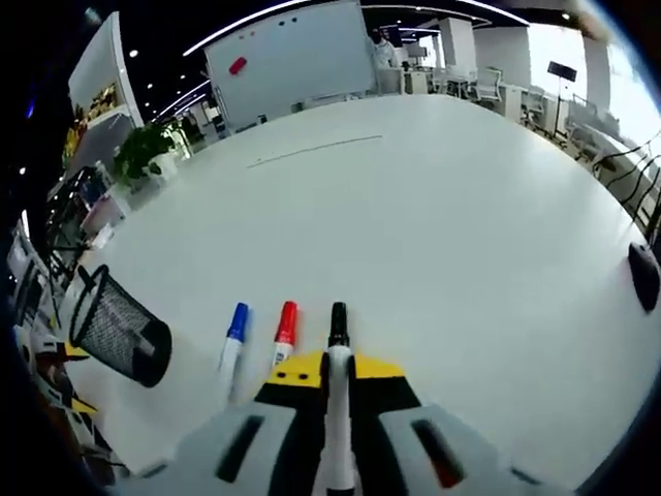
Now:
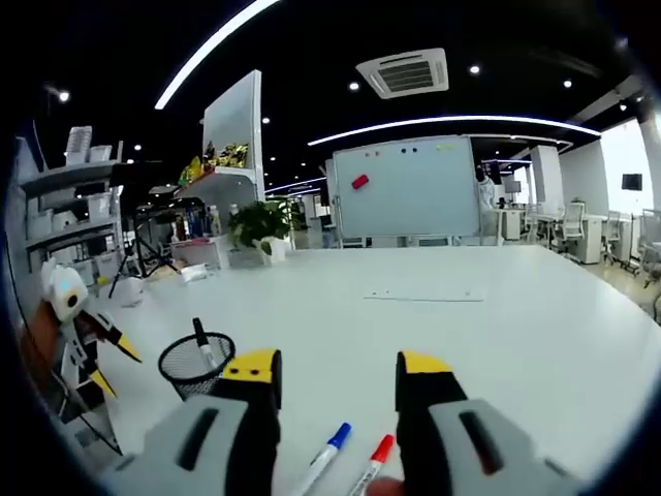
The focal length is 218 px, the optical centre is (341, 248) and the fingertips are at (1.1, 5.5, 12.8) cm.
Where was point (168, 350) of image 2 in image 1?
[86, 329]
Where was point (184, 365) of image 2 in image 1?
[102, 336]
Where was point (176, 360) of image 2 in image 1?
[95, 334]
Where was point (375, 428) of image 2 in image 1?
[274, 300]
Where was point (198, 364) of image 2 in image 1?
[110, 328]
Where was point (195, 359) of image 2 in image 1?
[106, 324]
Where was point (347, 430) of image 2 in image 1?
[245, 312]
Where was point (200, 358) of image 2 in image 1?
[109, 320]
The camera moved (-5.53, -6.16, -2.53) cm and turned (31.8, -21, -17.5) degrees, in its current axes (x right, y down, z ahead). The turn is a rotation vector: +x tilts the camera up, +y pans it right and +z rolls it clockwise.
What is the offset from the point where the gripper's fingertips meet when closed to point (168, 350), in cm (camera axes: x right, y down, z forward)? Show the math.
Same point in image 1: (86, 329)
Lens distortion: too large to triangulate
Depth ≈ 15.2 cm
Right of the camera ≈ -17.8 cm
Down from the camera ≈ 10.6 cm
From the fingertips = (right, down, depth) − fingertips = (-17.8, 10.6, 15.2) − (1.1, 5.5, 12.8) = (-18.9, 5.1, 2.4) cm
Between the fingers? no
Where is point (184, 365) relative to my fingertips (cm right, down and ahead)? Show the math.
Same point in image 1: (102, 336)
Lens distortion: too large to triangulate
Depth ≈ 16.2 cm
Right of the camera ≈ -16.8 cm
Down from the camera ≈ 12.5 cm
From the fingertips = (right, down, depth) − fingertips = (-16.8, 12.5, 16.2) − (1.1, 5.5, 12.8) = (-17.9, 7.0, 3.4) cm
Between the fingers? no
